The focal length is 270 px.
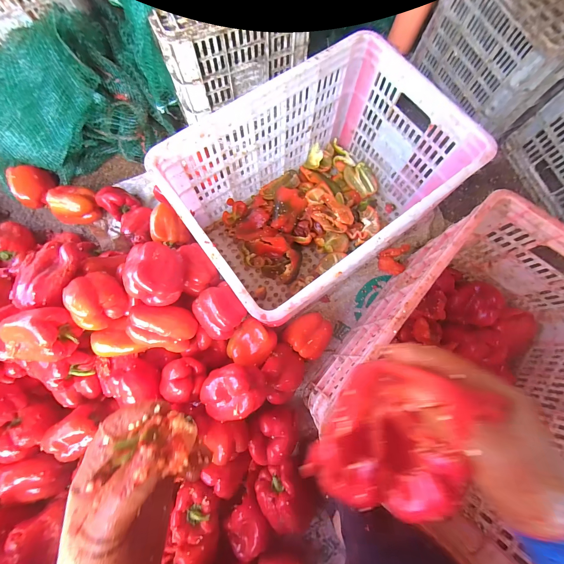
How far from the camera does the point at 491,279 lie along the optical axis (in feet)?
2.021

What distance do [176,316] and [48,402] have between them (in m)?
0.370

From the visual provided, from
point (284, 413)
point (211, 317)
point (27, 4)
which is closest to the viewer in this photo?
point (211, 317)

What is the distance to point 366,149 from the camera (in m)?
0.707

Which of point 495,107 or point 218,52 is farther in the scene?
point 495,107

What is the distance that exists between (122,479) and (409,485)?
222 millimetres

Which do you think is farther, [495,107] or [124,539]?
[495,107]

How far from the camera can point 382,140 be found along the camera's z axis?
2.119 ft

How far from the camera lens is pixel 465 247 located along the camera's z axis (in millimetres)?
600

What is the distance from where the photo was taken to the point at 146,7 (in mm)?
524

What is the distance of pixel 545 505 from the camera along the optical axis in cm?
17.4

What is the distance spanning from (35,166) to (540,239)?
44.43 inches

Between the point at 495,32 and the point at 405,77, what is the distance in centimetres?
31.5

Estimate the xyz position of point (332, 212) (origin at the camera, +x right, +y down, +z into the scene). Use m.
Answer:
(0.131, -0.181, 0.691)

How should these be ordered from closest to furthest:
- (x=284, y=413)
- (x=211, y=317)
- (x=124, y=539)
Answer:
(x=124, y=539), (x=211, y=317), (x=284, y=413)

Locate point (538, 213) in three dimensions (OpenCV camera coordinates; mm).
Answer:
(417, -112, 434)

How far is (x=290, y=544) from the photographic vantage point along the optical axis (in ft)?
1.835

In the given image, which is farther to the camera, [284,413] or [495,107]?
[495,107]

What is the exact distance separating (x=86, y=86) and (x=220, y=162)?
0.425 m

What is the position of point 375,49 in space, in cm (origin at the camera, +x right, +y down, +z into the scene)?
(18.5, -45.9, 52.6)

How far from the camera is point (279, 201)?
26.87 inches

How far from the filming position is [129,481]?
18.0 centimetres

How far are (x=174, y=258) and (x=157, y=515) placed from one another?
0.368m
